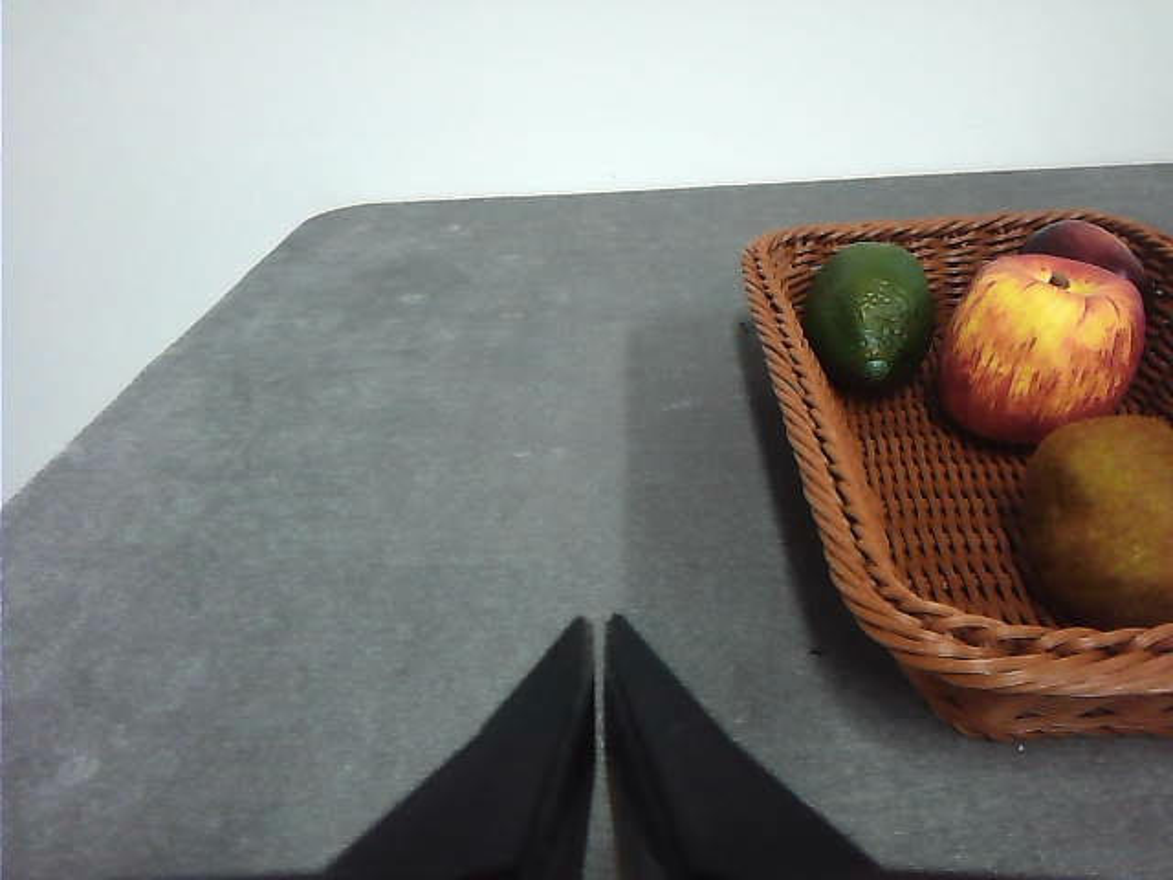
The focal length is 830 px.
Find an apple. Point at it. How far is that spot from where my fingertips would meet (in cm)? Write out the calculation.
Where the fingertips would meet: pixel (607, 641), depth ≈ 12.3 cm
Apple: pixel (1045, 334), depth ≈ 30.0 cm
Forward = object depth - fingertip depth = 30.0 - 12.3 = 17.7 cm
Right of the fingertips ≈ 15.8 cm
Down from the fingertips ≈ -6.8 cm
Distance = √(forward² + right² + down²) = √(17.7² + 15.8² + (-6.8)²) = 24.7 cm
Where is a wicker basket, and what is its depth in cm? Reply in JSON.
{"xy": [913, 499], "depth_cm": 31.7}
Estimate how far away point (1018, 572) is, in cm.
28.2
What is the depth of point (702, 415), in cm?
39.6
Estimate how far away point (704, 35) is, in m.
0.633
